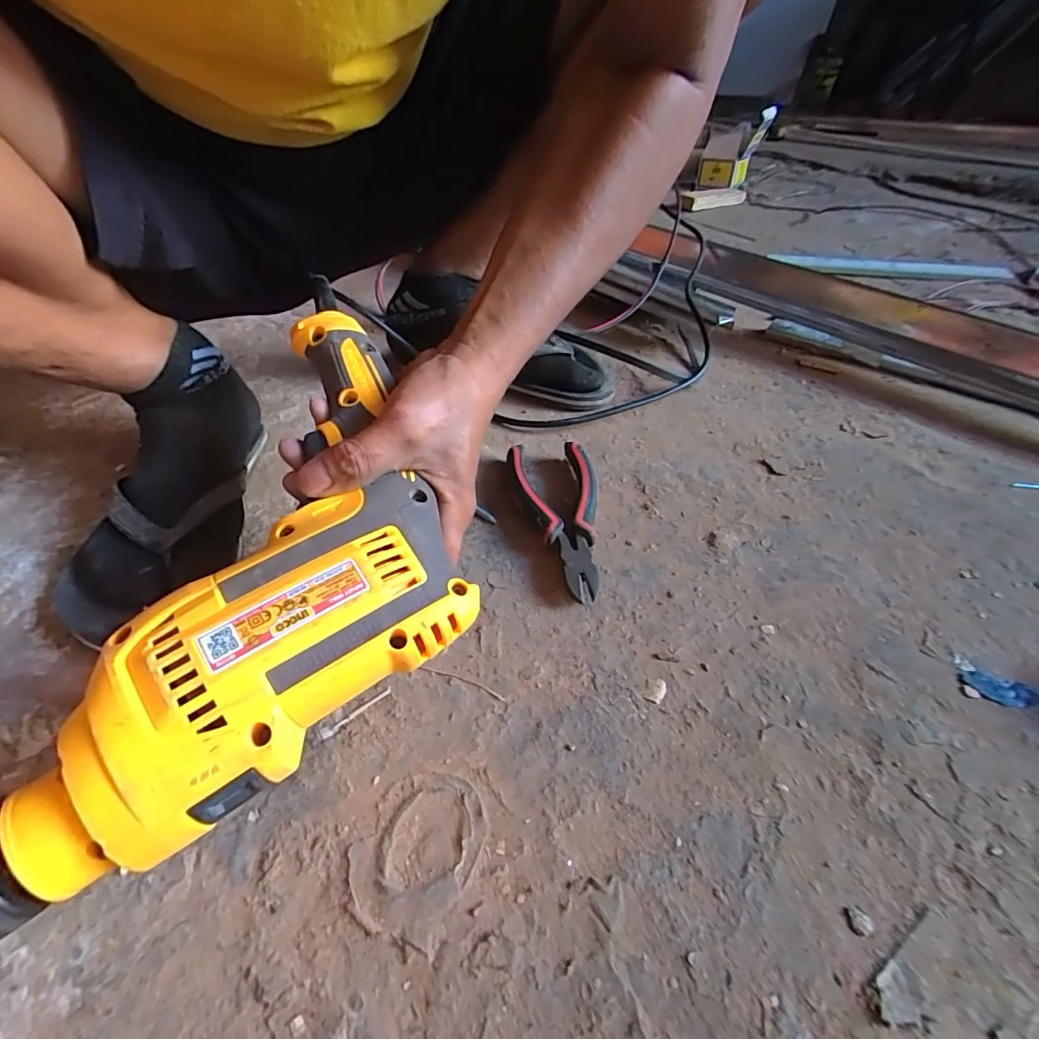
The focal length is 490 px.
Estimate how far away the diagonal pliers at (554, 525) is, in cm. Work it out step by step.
Edges: (514, 445), (593, 602)
Physical size across the line of sight ~ 12.9 cm
Apparent size = sqrt((593 - 514)**2 + (602 - 445)**2) = 176 px
Distance from the camera = focal length * physical size / apparent size = 490 * 12.9 / 176 = 35.9 cm
